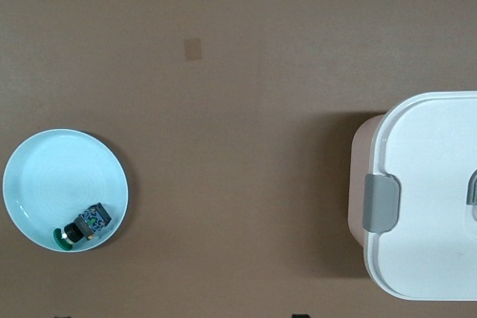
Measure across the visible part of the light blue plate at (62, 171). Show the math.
Physical size ≈ 18.4 cm
Edges: (3, 190), (127, 190)
Apparent size = 127 - 3 = 124 px
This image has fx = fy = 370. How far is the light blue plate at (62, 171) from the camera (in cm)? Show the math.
Distance = focal length * physical size / apparent size = 370 * 18.4 / 124 = 54.9 cm
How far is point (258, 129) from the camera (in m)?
0.543
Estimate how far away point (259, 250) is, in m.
0.575
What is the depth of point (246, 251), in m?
0.575
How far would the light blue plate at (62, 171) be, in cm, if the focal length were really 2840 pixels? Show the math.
Distance = focal length * physical size / apparent size = 2840 * 18.4 / 124 = 421.4 cm
